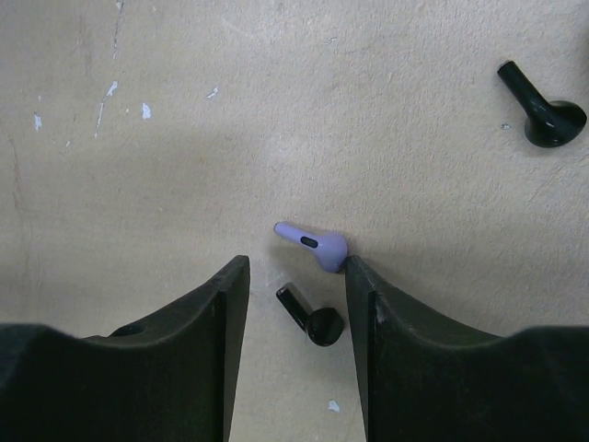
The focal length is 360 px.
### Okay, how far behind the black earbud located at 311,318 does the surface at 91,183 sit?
Around 3.4 cm, I think.

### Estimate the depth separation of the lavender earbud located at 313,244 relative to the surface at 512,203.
Roughly 2.2 cm farther from the camera.

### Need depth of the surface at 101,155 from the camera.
Looks like 18.3 cm.

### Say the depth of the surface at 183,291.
Roughly 18.3 cm from the viewpoint.

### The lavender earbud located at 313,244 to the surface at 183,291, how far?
~7.6 cm

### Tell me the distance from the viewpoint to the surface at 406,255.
About 14.5 cm from the camera.

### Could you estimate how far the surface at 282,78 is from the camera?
Estimated at 14.7 cm.

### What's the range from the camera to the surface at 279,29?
About 14.4 cm.

